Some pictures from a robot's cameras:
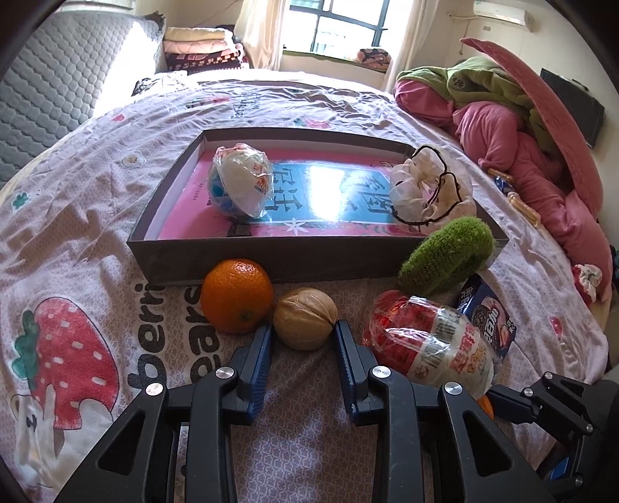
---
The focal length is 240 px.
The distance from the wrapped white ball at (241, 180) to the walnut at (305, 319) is 9.9 centimetres.
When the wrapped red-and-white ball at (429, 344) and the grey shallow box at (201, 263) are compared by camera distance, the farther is the grey shallow box.
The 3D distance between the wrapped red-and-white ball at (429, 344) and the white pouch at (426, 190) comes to 16.9 centimetres.
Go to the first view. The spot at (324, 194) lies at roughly 21.7 centimetres from the camera.
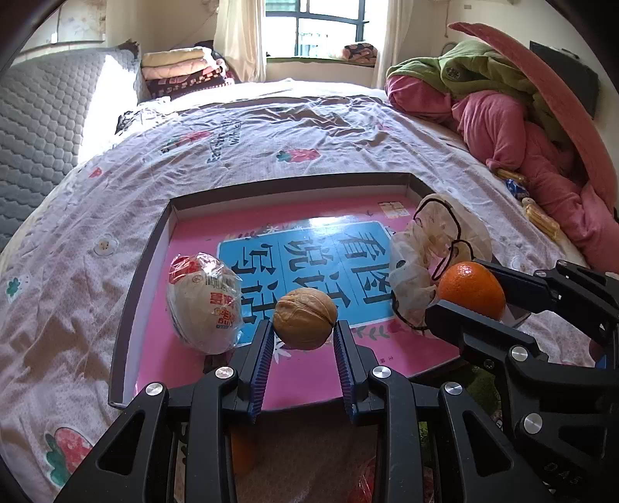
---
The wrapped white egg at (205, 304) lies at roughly 12.5 centimetres from the camera.
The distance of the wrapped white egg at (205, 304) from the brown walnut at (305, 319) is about 5.8 centimetres.
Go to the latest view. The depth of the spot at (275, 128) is 45.5 centimetres.
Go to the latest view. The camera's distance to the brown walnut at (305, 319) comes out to 10.9 centimetres.
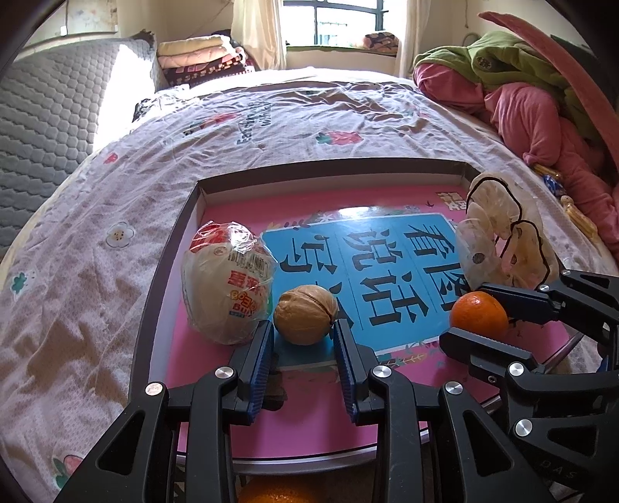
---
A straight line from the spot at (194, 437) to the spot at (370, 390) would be 5.9 centimetres long.
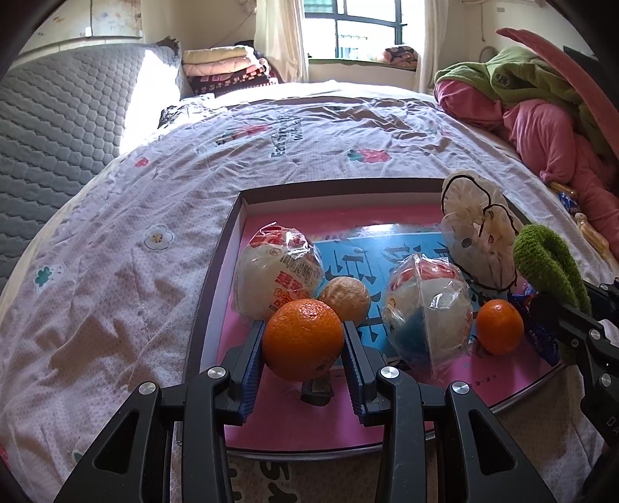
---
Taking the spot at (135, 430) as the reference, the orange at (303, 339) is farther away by 4.6 centimetres.
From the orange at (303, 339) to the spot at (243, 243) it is 14.3 centimetres.
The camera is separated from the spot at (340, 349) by 10.1 centimetres.
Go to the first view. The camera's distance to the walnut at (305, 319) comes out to 11.0 centimetres.
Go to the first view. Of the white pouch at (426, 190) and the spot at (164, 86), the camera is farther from the spot at (164, 86).
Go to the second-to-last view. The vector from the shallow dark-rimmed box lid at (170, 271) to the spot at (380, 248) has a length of 15.1 centimetres.
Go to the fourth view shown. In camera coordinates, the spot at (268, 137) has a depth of 39.9 centimetres.
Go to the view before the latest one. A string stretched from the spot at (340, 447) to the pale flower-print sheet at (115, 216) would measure 30.3 centimetres.
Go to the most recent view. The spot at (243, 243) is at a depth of 21.4 centimetres.
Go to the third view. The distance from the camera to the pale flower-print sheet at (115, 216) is 20.9 centimetres.
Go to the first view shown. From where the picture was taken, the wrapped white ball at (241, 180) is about 14.8 centimetres away.
